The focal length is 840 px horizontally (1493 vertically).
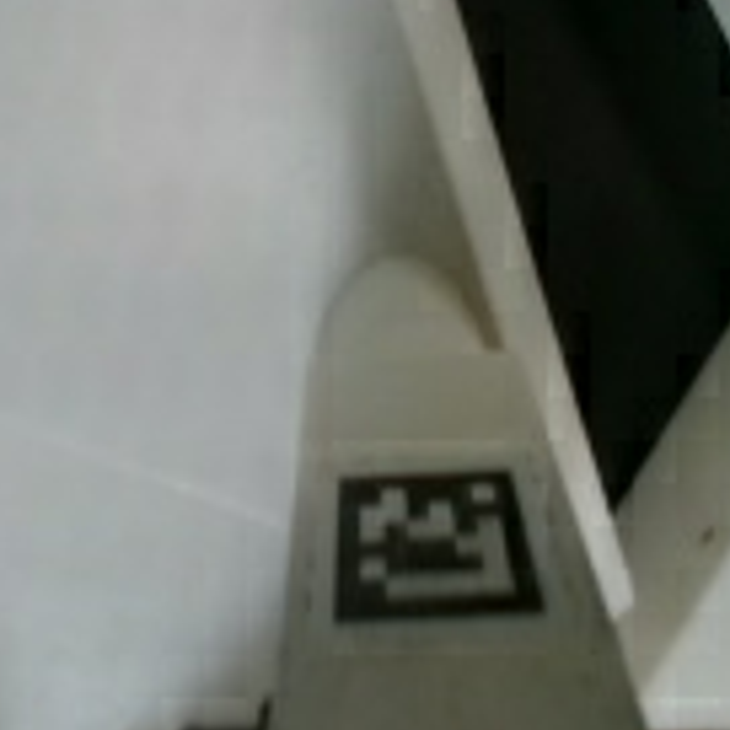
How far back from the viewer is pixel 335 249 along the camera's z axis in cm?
14.9

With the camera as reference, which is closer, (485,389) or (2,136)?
(485,389)

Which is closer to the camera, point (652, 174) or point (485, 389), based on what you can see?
point (485, 389)

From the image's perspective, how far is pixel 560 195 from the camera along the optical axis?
6.01 inches

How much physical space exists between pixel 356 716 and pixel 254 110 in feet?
0.291

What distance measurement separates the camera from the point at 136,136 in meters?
0.145

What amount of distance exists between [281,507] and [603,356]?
6.2 cm

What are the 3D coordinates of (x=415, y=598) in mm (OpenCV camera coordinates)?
(5, 12, 78)

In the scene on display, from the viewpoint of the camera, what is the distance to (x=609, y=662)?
0.070 metres

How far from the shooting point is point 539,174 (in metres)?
0.152

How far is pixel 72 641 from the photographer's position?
0.516 ft

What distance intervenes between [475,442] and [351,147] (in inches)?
2.26

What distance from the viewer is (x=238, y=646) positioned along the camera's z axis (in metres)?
0.159

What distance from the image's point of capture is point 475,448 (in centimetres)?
9.6

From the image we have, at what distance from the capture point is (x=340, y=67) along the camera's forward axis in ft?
0.474

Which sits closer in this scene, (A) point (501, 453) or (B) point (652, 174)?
(A) point (501, 453)

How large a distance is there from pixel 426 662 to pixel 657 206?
0.328 feet

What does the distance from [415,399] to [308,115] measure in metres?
0.051

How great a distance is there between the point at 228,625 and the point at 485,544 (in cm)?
8.6

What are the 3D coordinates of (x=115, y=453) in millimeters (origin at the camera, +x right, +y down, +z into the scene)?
(-45, 9, 153)

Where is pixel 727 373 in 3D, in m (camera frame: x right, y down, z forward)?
(0.066, 0.001, 0.152)
